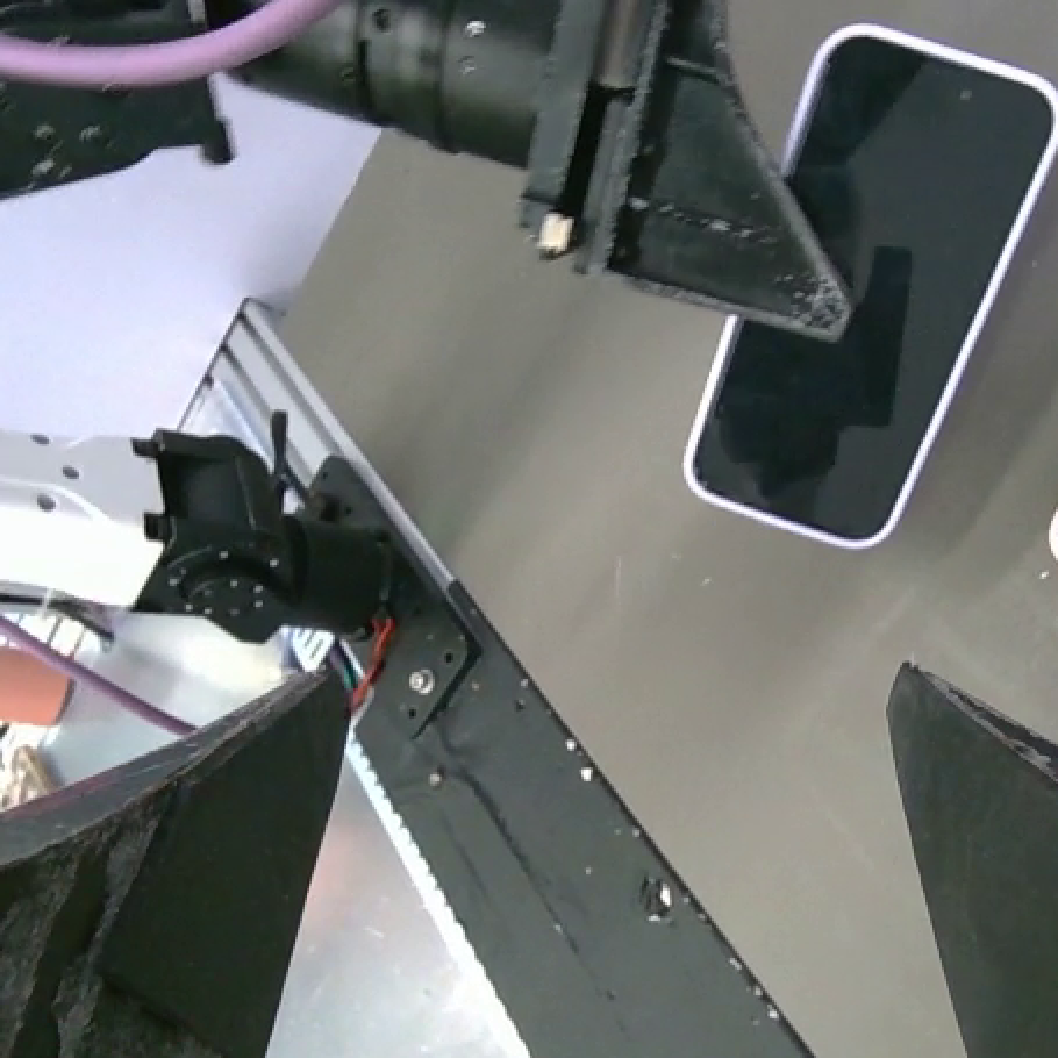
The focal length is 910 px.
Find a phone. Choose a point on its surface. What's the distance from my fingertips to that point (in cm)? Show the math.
Where the fingertips would meet: pixel (618, 689), depth ~ 14.9 cm
Phone: pixel (924, 140), depth ~ 26.4 cm
Ahead = object depth - fingertip depth = 26.4 - 14.9 = 11.5 cm
Right of the fingertips ~ 8.6 cm
Down from the fingertips ~ -14.4 cm
Straight-line distance = sqrt(ahead**2 + right**2 + down**2) = sqrt(11.5**2 + 8.6**2 + (-14.4)**2) = 20.3 cm
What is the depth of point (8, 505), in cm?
36.5
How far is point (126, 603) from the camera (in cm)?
42.4
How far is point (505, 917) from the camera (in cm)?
44.0
